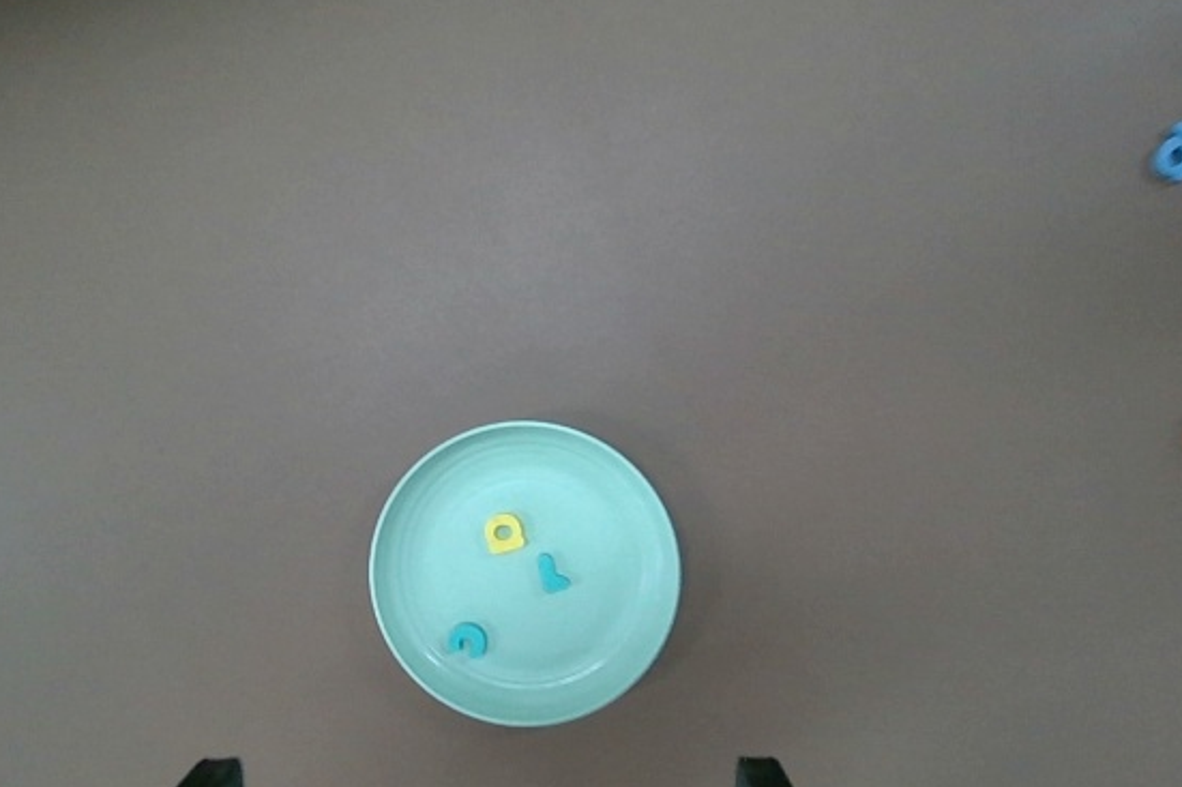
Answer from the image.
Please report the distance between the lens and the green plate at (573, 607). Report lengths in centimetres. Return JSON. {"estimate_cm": 54.7}
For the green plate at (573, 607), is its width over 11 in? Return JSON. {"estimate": false}
